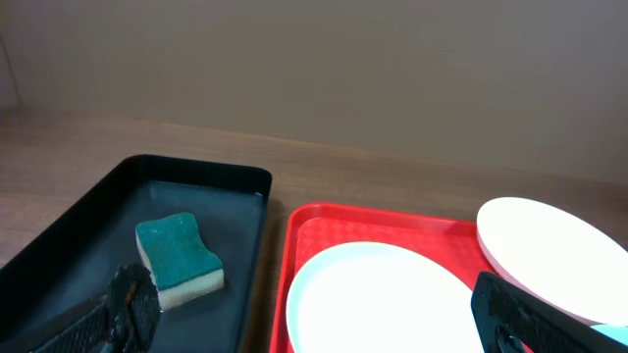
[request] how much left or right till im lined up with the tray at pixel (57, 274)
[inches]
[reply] Left by 8.9 in
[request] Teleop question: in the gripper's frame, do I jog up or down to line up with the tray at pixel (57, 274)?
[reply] Down
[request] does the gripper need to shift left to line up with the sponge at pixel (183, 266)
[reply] Yes
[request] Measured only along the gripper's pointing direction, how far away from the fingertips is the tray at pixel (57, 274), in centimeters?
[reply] Around 13.9 cm
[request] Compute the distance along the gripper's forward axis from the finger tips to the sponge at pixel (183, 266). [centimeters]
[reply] Around 13.7 cm
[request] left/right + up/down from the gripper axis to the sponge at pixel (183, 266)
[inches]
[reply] Left by 4.3 in / down by 4.5 in
